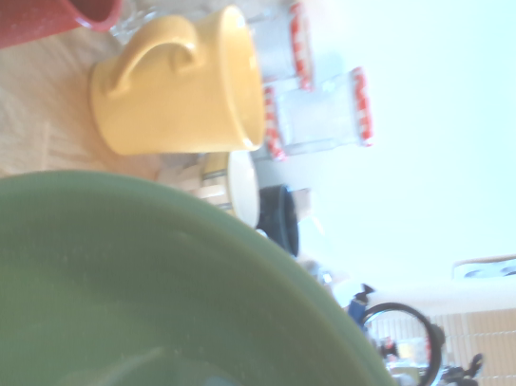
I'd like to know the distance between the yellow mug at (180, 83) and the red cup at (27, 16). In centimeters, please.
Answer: approx 12.4 centimeters
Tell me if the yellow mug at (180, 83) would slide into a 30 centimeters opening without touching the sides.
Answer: Yes
